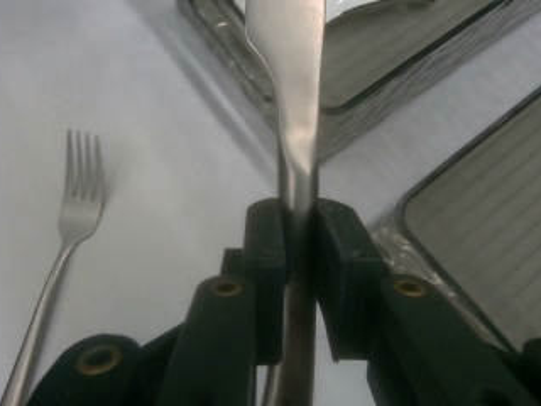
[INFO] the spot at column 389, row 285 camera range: 6.8 centimetres
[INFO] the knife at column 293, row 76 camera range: 9.0 centimetres
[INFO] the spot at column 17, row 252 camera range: 20.8 centimetres
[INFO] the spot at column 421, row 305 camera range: 6.2 centimetres
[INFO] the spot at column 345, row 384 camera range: 19.7 centimetres
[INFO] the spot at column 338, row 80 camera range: 23.4 centimetres
